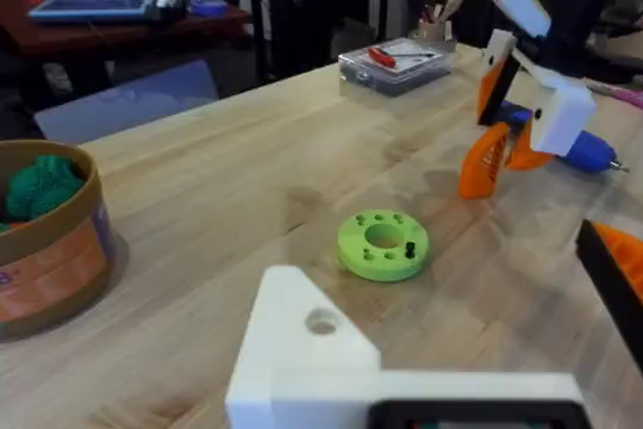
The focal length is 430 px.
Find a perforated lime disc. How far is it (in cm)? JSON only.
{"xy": [382, 236], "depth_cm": 44.0}
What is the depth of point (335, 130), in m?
0.63
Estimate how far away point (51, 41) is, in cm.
116.8
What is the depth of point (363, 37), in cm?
229.8
